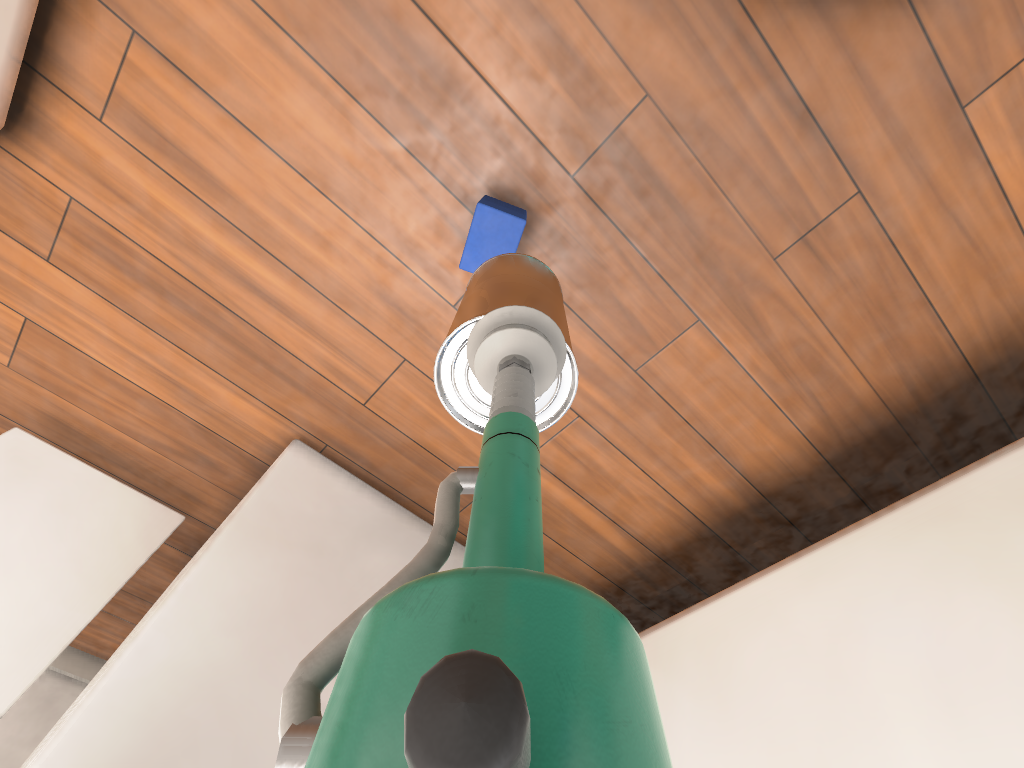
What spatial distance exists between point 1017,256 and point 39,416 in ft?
5.092

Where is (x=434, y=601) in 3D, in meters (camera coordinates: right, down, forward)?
(-0.011, 0.031, 0.060)

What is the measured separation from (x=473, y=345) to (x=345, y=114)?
49.3 centimetres

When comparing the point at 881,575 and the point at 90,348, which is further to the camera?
the point at 90,348

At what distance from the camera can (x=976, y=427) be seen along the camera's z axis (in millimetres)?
704

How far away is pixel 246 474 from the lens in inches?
31.93

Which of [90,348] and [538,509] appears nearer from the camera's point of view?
[538,509]

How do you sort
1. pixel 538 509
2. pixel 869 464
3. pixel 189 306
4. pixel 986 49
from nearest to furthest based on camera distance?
1. pixel 538 509
2. pixel 986 49
3. pixel 189 306
4. pixel 869 464

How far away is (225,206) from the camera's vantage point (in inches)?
22.71

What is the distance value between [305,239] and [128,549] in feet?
1.928

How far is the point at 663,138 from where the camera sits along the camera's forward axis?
521mm

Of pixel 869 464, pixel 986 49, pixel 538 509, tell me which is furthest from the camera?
pixel 869 464

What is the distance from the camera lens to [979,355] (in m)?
0.643

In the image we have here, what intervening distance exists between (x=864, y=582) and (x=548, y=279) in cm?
56.3

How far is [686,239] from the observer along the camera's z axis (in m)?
0.577

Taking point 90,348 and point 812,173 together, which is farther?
point 90,348

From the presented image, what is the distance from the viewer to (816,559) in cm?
56.6

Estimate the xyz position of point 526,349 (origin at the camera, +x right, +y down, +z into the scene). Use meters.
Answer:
(0.006, -0.014, 0.173)

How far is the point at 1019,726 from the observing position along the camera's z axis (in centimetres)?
36.7

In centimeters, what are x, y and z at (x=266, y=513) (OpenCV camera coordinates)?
(-36.4, 19.2, 63.2)

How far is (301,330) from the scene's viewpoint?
66.2 cm

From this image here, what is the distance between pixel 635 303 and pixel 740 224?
16.5 cm

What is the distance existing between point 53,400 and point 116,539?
278mm
